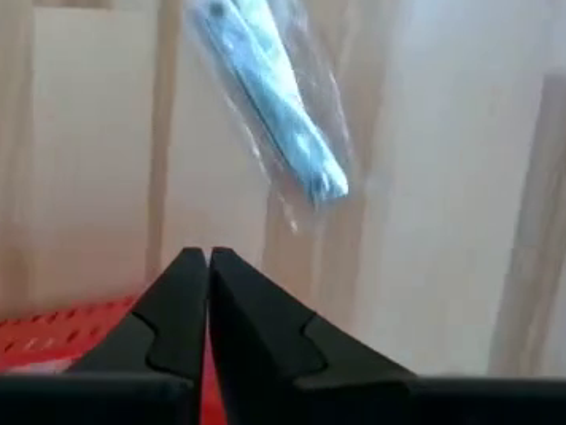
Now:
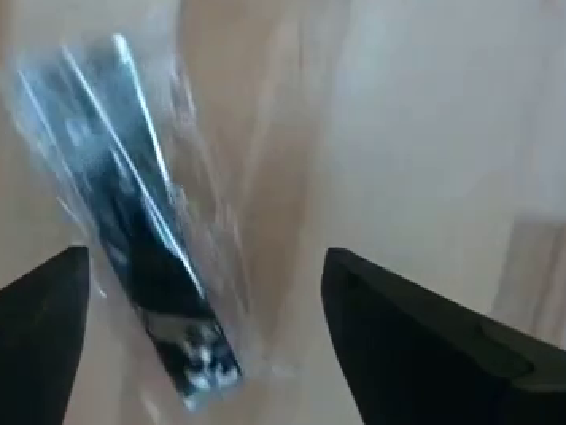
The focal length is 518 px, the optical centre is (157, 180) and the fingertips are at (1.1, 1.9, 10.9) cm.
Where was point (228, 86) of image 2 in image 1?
[327, 1]
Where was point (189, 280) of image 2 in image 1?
[310, 127]
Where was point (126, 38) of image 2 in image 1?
out of view
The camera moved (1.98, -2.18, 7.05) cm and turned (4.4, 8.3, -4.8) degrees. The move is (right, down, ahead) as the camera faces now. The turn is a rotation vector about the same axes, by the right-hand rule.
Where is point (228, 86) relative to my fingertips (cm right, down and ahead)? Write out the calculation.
In image 1: (327, 1)
Lens distortion: small, but the shift is too small to rely on once the turn is undone
Depth: about 11.5 cm
Right of the camera = (x - centre x) * depth / focal length = (228 - 157) * 11.5 / 518 = 1.6 cm
Down from the camera = (y - centre y) * depth / focal length = (86 - 180) * 11.5 / 518 = -2.1 cm
Offset = (right, down, depth) - fingertips = (1.6, -2.1, 11.5) - (1.1, 1.9, 10.9) = (0.5, -4.0, 0.6) cm
Between the fingers? no
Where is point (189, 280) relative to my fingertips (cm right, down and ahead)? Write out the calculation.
In image 1: (310, 127)
Lens distortion: small
Without the rotation = (310, 127) rotated by (-4.4, -8.3, 4.8) degrees = (233, 177)
Parallax in y = 177 - 280 = -103 px
Pixels from centre = 177 - 180 = -3 px
Depth = (focal length * move down - pixels from centre * move ahead) / parallax = (518 * (-2.18) - (-3) * 7.05) / (-103) = (-1129.24 - (-21.15)) / (-103) = -1108.09 / (-103) = 10.8 cm
Right of the camera = (x - centre x) * depth / focal length = (189 - 157) * 10.8 / 518 = 0.7 cm
Down from the camera = (y - centre y) * depth / focal length = (280 - 180) * 10.8 / 518 = 2.1 cm
Offset = (right, down, depth) - fingertips = (0.7, 2.1, 10.8) - (1.1, 1.9, 10.9) = (-0.4, 0.2, -0.1) cm
Between the fingers? yes
